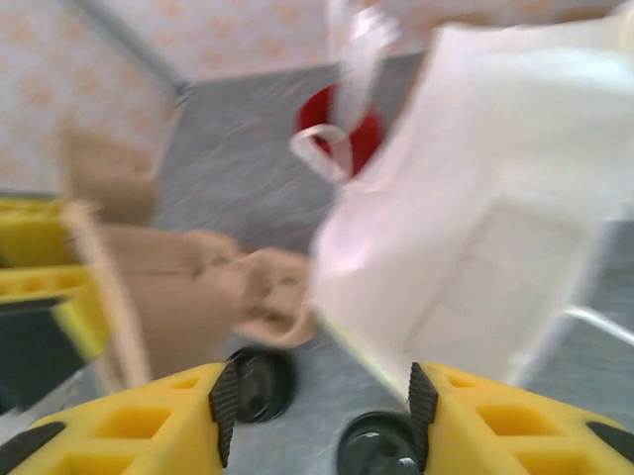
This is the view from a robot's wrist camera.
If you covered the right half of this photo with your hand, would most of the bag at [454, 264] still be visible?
no
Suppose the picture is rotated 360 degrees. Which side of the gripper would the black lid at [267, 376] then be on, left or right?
left
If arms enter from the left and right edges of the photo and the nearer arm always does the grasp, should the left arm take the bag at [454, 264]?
no
